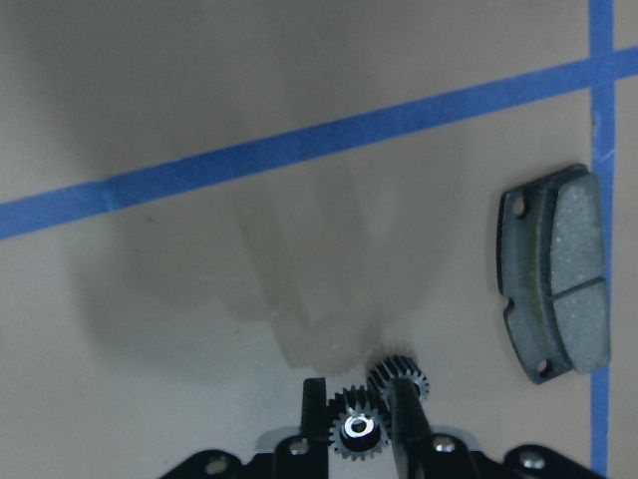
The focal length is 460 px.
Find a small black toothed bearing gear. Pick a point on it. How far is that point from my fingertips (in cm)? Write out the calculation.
Where the fingertips would meet: pixel (357, 407), depth: about 16.0 cm
Small black toothed bearing gear: pixel (357, 411), depth: about 13.9 cm
Ahead = object depth - fingertip depth = 13.9 - 16.0 = -2.1 cm
Right of the fingertips: about -0.2 cm
Down from the fingertips: about -0.6 cm
Distance = sqrt(ahead^2 + right^2 + down^2) = sqrt((-2.1)^2 + (-0.2)^2 + (-0.6)^2) = 2.2 cm
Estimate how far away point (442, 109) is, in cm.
15.3
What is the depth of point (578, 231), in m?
0.17
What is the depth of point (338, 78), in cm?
14.2
